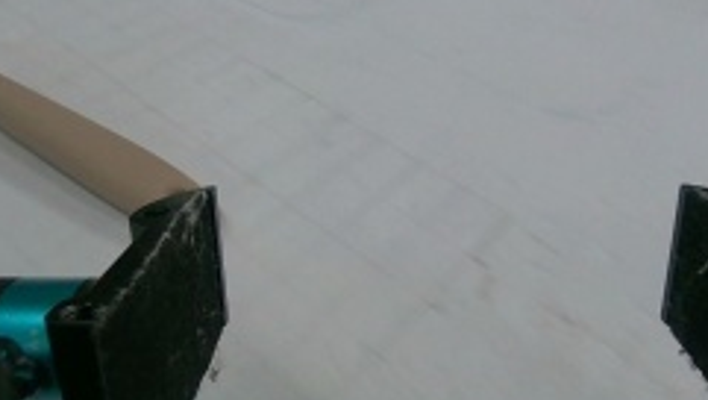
Would you say the spot at pixel column 248, row 242 is behind the spot at pixel column 312, row 110, depth-wise, from the camera's view? Answer in JSON.
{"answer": false}
From this vantage point, how far off is the spot at pixel column 130, row 125, in inches? Answer in JSON.
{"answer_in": 9.6}
Guess how far the spot at pixel column 392, row 239 is from the lens. [inches] Answer in JSON.
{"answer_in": 8.2}
Does the spot at pixel column 589, row 372 appear closer to the camera than the spot at pixel column 289, row 22 in this picture? Answer in JSON.
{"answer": true}
Is the spot at pixel column 257, row 10 more than 5 inches from where the picture was taken? Answer in JSON.
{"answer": true}
In three-dimensional space, how far apart are the spot at pixel column 289, row 22 and the spot at pixel column 248, row 242, in inches? Answer in JSON.
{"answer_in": 5.3}
Calculate the distance from the spot at pixel column 130, row 125 to the spot at pixel column 312, row 110. [inches] Answer in JSON.
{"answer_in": 2.7}
what is distance between the spot at pixel column 257, row 10 and the spot at pixel column 589, row 372
[inches] Answer in JSON.
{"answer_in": 8.6}
